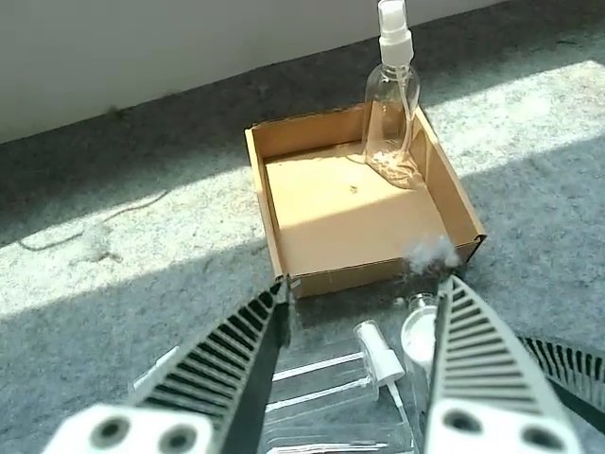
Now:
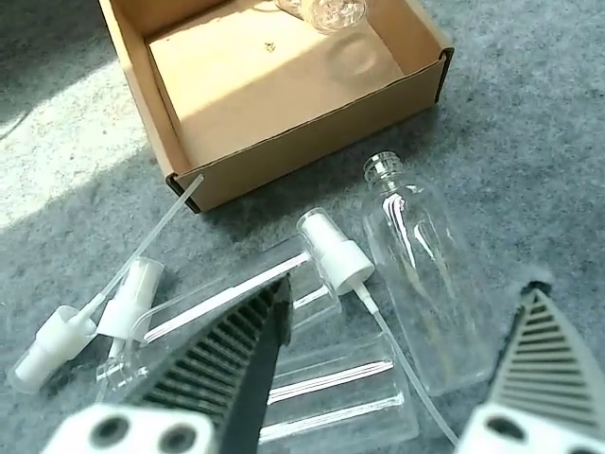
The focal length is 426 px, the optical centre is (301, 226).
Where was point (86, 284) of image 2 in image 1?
[189, 332]
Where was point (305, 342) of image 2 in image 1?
[344, 417]
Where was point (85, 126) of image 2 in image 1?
[208, 213]
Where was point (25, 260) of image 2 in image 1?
[148, 303]
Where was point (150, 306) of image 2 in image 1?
hidden
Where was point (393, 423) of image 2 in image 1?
out of view
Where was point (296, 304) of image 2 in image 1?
[342, 386]
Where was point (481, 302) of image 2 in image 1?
hidden
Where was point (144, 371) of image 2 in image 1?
hidden
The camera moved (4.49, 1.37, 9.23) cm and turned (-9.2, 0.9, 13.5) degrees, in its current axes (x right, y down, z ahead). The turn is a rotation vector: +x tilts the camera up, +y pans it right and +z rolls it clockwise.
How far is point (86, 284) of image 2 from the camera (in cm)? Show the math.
Match in image 1: (189, 332)
Lens distortion: small
Corrected for the turn = (189, 332) rotated by (9.2, -0.9, -13.5) degrees = (205, 286)
Parallax in x = 205 - 86 = 119 px
Pixels from centre = 205 - 301 = -96 px
Depth = (focal length × move right - pixels from centre × move ahead) / parallax = (426 × 4.49 - (-96) × 9.23) / 119 = (1912.74 - (-886.08)) / 119 = 2798.82 / 119 = 23.5 cm
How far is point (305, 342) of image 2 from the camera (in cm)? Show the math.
Match in image 1: (344, 417)
Lens distortion: small
Corrected for the turn = (344, 417) rotated by (9.2, -0.9, -13.5) degrees = (368, 327)
Parallax in x = 368 - 305 = 63 px
Pixels from centre = 368 - 301 = 67 px
Depth = (focal length × move right - pixels from centre × move ahead) / parallax = (426 × 4.49 - 67 × 9.23) / 63 = (1912.74 - 618.41) / 63 = 1294.33 / 63 = 20.5 cm
